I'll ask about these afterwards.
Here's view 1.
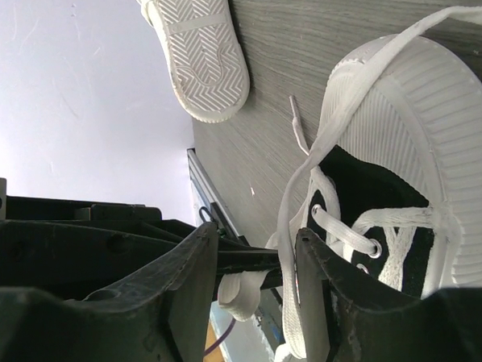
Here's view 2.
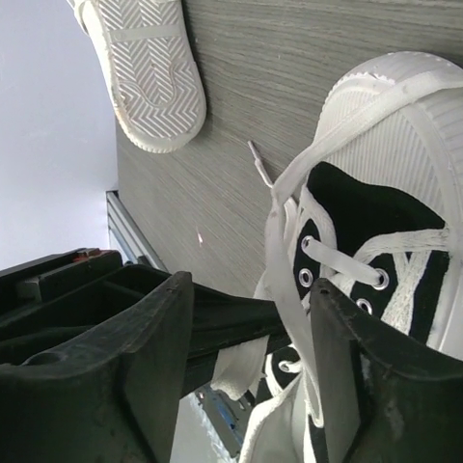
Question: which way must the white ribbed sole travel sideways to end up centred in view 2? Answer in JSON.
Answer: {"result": "left"}

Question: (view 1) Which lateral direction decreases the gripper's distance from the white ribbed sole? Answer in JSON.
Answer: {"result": "right"}

